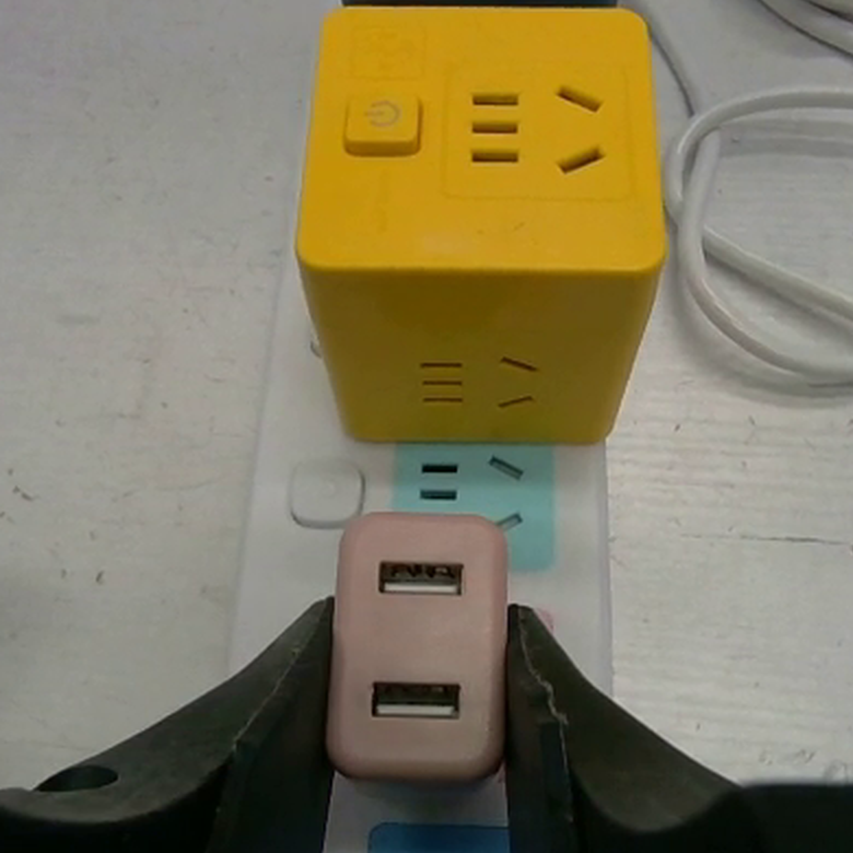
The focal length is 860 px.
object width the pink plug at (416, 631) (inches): 1.0
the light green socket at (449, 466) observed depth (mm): 179
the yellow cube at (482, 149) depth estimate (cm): 13.7
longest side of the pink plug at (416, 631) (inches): 1.5
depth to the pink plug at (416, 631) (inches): 4.8
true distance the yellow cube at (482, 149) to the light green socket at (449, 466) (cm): 6.4
